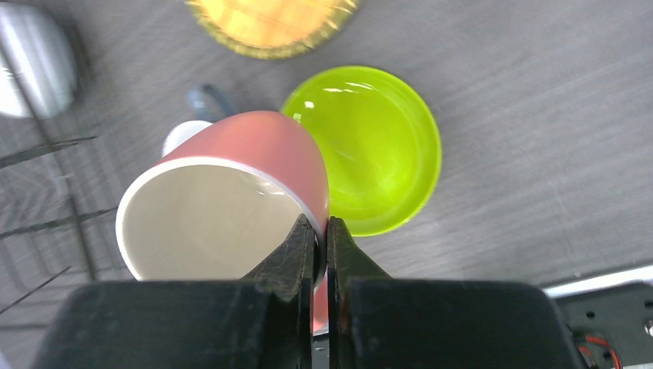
Next, the distance between the grey wood-grain tabletop at (539, 115) and the glossy pink ceramic mug at (255, 147).
=> Best guess: 23.9 centimetres.
Next, the distance between the shiny lime-green round plate at (377, 147) and the spot at pixel (455, 34).
=> Best guess: 10.9 centimetres.
Next, the distance between the spot at pixel (540, 98) and the spot at pixel (363, 135).
=> Best guess: 14.2 centimetres.
Next, the distance between the dish rack at (47, 223) and the tan woven round plate at (270, 23).
=> Best guess: 44.1 centimetres.
Next, the distance between the spot at pixel (412, 114) and the spot at pixel (344, 47).
=> Best guess: 8.4 centimetres.
Next, the distance between the spot at pixel (198, 89) and the spot at pixel (426, 206).
=> Best guess: 22.1 centimetres.
How far off is the shiny lime-green round plate at (377, 147) from whoever took this picture?
=> That's 29.8 centimetres.
